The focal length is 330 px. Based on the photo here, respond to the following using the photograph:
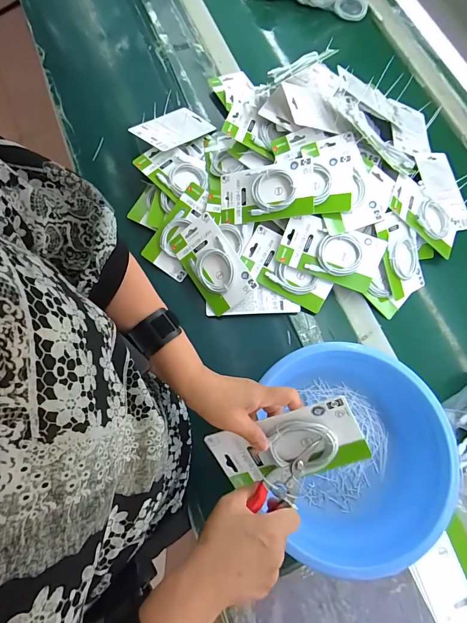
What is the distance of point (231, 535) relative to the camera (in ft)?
1.066

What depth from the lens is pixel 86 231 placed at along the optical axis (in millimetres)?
331

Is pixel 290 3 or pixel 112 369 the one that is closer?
pixel 112 369

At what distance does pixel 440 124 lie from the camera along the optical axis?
82.0 cm

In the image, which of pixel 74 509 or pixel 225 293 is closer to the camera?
pixel 74 509

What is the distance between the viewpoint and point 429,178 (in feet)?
2.403

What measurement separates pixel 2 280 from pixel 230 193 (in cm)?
54.4

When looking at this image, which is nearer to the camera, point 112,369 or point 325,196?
point 112,369

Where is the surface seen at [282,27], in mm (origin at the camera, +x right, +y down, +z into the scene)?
(150, -862, 1015)

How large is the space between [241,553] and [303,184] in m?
0.557

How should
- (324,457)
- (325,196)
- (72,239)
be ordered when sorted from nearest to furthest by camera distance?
(72,239), (324,457), (325,196)

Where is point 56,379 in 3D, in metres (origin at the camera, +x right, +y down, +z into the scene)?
(-0.102, 0.039, 0.193)

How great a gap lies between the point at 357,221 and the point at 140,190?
1.557 ft

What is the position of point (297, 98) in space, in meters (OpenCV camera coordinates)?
(0.122, -0.405, 0.636)

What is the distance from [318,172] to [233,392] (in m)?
0.445

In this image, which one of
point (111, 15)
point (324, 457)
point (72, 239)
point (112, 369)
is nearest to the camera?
point (112, 369)

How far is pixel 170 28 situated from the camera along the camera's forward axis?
88.6cm

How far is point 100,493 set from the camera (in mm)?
205

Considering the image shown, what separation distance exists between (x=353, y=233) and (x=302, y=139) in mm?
211

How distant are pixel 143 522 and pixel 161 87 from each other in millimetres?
922

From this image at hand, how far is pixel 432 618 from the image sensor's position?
1.689ft

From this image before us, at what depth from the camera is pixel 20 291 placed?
186mm

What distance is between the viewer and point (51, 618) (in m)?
0.156
